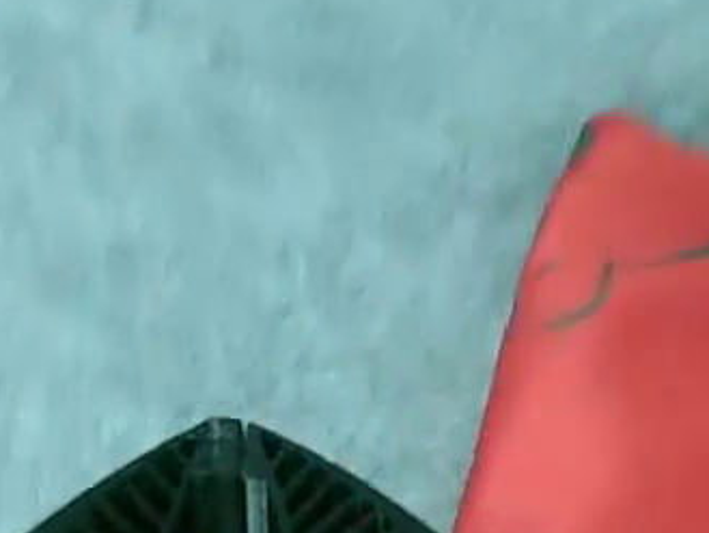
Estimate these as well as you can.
The additional distance from the camera to the spot at 304,346, beyond the spot at 300,477, is 13.8 cm.
The camera is separated from the spot at 481,465 by 25.0 cm.
The range from the camera to the spot at 608,389 is 24.0 cm.
